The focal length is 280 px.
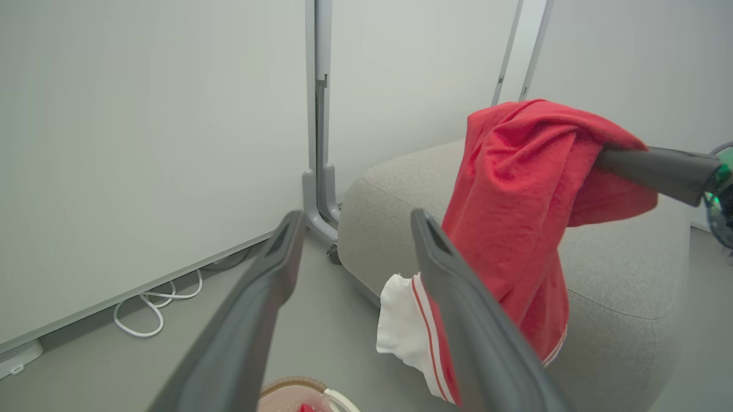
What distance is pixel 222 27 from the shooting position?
539 mm

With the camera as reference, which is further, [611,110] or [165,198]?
[611,110]

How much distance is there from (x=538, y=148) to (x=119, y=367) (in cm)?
78.9

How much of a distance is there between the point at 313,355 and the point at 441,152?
1.760 ft

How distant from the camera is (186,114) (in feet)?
1.812

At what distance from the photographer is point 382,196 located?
1.748ft

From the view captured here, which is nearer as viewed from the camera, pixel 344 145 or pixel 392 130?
pixel 344 145

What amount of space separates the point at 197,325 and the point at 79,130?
1.491 feet

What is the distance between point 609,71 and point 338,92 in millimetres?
1107

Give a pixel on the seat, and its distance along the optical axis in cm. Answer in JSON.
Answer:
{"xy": [625, 269], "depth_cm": 34.0}

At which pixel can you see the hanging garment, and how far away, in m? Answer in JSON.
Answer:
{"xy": [515, 199], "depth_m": 0.164}

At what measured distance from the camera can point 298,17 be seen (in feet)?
2.086

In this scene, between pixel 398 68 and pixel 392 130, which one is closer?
pixel 398 68

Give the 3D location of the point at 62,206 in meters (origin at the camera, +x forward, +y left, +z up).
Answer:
(0.465, 0.538, -0.017)

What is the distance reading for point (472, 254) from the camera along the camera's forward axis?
17.9cm

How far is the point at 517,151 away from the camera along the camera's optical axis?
17.1cm

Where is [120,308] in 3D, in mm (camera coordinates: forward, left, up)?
(643, 591, -267)

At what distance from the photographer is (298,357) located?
0.576 meters

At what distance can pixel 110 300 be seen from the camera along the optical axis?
0.578 m
